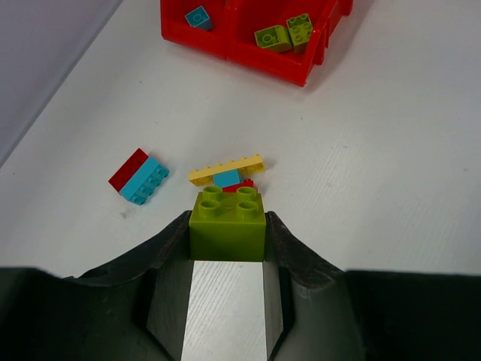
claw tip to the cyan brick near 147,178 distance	10.2 in
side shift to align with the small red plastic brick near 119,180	6.2 in left
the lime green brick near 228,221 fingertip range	1.2 in
